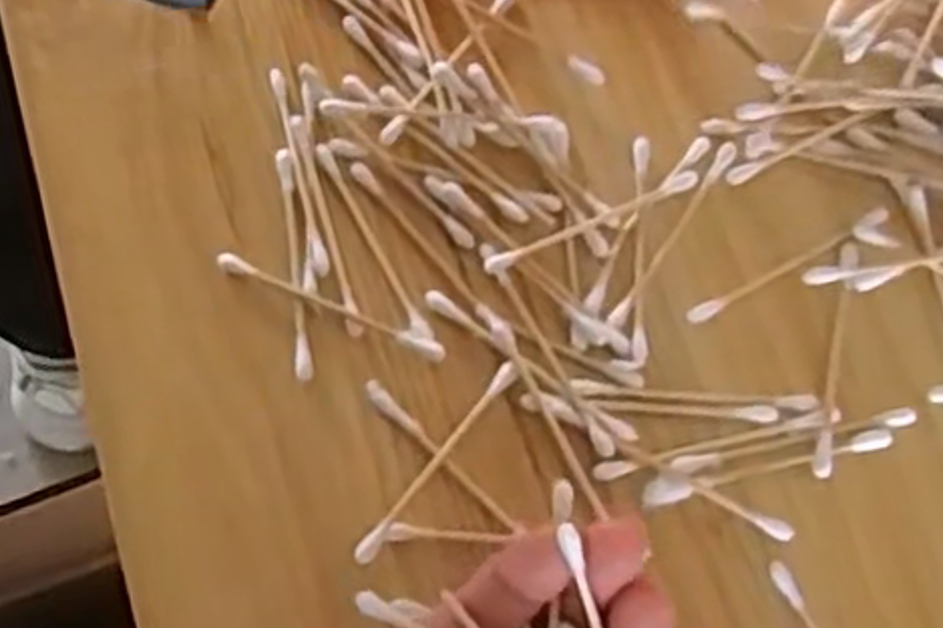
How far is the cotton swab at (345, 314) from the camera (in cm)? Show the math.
Edges: (217, 267), (444, 359)
Physical size: about 7.2 cm
Size in pixels = sqrt((444 - 217)^2 + (359 - 267)^2) = 245 px
Focal length: about 1270 px
Depth = focal length * physical size / size in pixels = 1270 * 7.2 / 245 = 37.3 cm
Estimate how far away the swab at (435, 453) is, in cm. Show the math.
Edges: (370, 381), (370, 564)
Physical size: about 5.1 cm
Size in pixels = 564 - 381 = 183 px
Depth = focal length * physical size / size in pixels = 1270 * 5.1 / 183 = 35.4 cm
